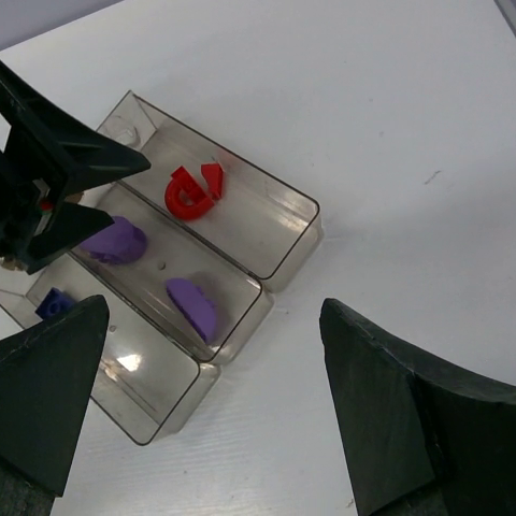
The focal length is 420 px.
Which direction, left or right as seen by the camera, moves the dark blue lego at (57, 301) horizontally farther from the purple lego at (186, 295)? Left.
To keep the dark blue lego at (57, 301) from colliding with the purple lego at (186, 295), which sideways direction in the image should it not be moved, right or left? Right.
